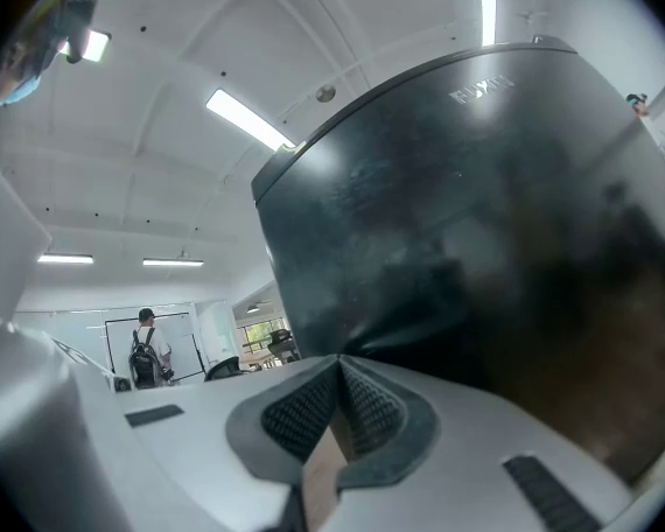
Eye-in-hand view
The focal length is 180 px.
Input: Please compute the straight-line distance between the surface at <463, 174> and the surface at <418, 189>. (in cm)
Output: Somewhere around 2.6 cm.
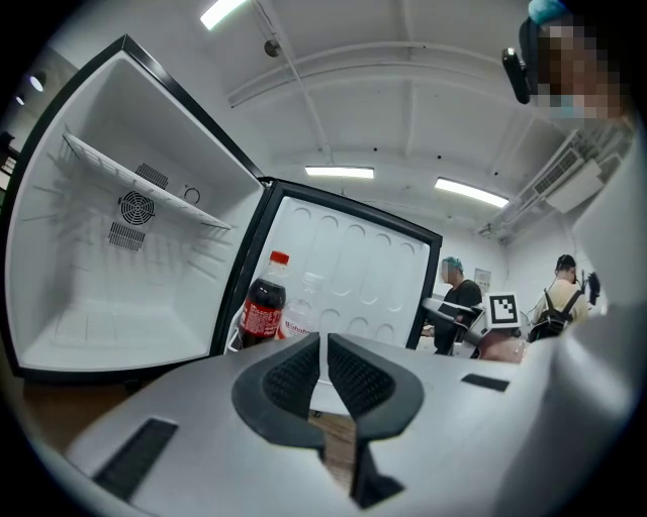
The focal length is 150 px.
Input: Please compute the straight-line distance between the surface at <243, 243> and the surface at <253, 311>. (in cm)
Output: Somewhere around 15.6 cm.
